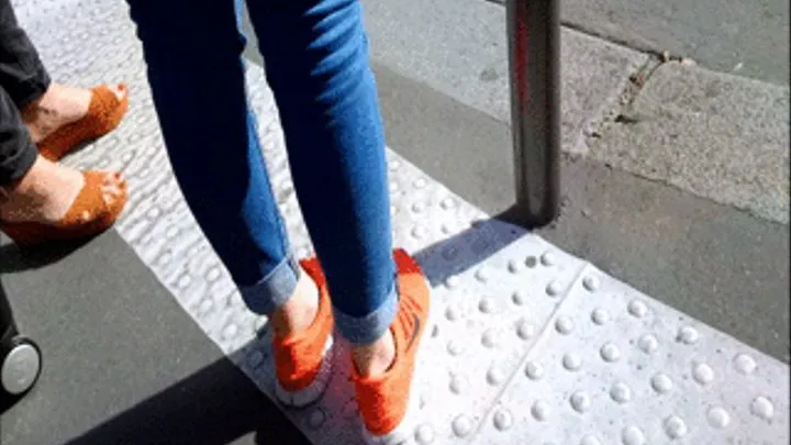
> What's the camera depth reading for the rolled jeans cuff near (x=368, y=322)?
Approximately 7.0 feet.
